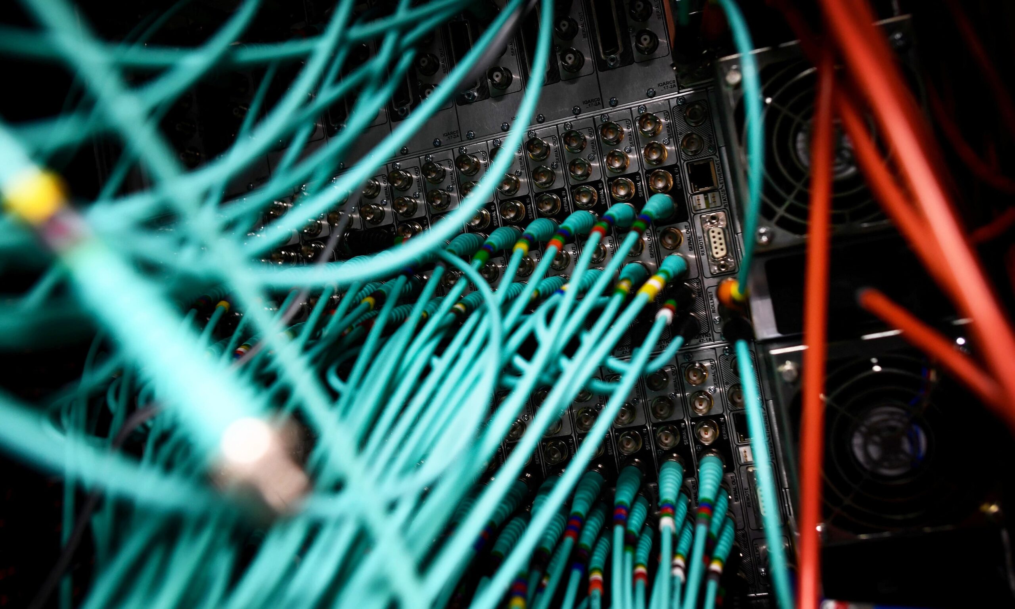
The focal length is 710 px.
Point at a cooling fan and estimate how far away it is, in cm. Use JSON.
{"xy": [796, 147], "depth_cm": 32.3}
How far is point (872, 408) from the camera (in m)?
0.321
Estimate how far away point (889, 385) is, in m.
0.321
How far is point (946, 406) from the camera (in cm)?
31.8
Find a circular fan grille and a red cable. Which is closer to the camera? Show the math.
Circular fan grille: pixel (899, 447), depth ≈ 31.8 cm
Red cable: pixel (939, 351), depth ≈ 26.4 cm
Comparison: 26.4 < 31.8
Closer to the camera: red cable
